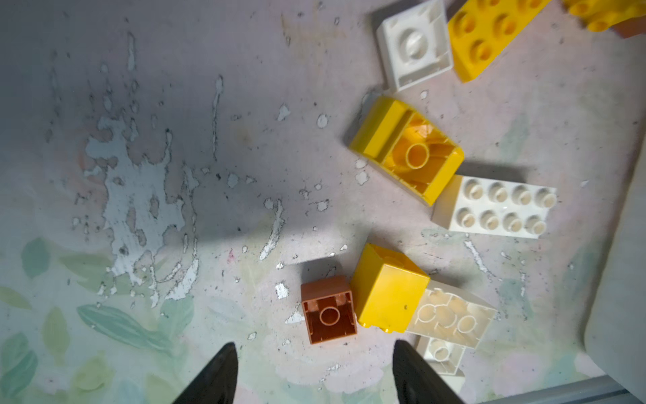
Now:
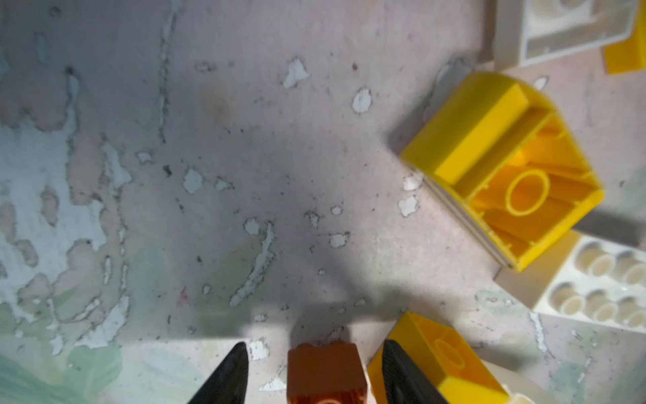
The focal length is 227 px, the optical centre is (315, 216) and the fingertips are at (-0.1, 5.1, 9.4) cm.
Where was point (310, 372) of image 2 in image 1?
[314, 291]
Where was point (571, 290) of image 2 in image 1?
[468, 212]
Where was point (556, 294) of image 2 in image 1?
[459, 216]
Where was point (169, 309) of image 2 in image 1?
[222, 265]
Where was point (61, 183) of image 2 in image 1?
[161, 192]
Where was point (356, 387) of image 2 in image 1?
[343, 293]
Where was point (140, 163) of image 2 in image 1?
[203, 174]
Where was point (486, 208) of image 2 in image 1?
[394, 167]
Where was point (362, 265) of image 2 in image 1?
[340, 220]
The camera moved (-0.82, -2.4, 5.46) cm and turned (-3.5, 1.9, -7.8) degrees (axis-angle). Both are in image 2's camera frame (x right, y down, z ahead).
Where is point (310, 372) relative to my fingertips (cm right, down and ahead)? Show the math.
Match in image 1: (314, 291)
Lens distortion: small
Without the rotation = (314, 291) rotated by (3.5, -1.9, 7.8) degrees = (298, 275)
Disparity in y = 275 - 372 = -97 px
Pixels from centre = 275 - 216 = 59 px
Depth = (focal length * move down - pixels from centre * move ahead) / disparity = (227 * (-2.4) - 59 * 5.46) / (-97) = (-544.8 - 322.14) / (-97) = -866.94 / (-97) = 8.9 cm
Right of the camera: about -0.2 cm
Down from the camera: about 5.7 cm
From the fingertips = (right, down, depth) - fingertips = (-0.2, 5.7, 8.9) - (-0.1, 5.1, 9.4) = (-0.1, 0.6, -0.5) cm
If I closed now, would that point be between the fingertips? yes
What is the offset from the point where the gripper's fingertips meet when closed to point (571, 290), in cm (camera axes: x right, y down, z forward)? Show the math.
Match in image 1: (468, 212)
Lens distortion: small
Without the rotation = (468, 212) rotated by (3.5, -1.9, 7.8) degrees = (457, 218)
Disparity in x = 457 - 571 = -114 px
Pixels from centre = 457 - 315 = 142 px
Depth = (focal length * move right - pixels from centre * move ahead) / disparity = (227 * (-0.82) - 142 * 5.46) / (-114) = (-186.14 - 775.32) / (-114) = -961.46 / (-114) = 8.4 cm
Right of the camera: about 9.5 cm
Down from the camera: about 2.5 cm
From the fingertips = (right, down, depth) - fingertips = (9.5, 2.5, 8.4) - (-0.1, 5.1, 9.4) = (9.6, -2.6, -1.0) cm
If I closed now, would that point be between the fingertips? no
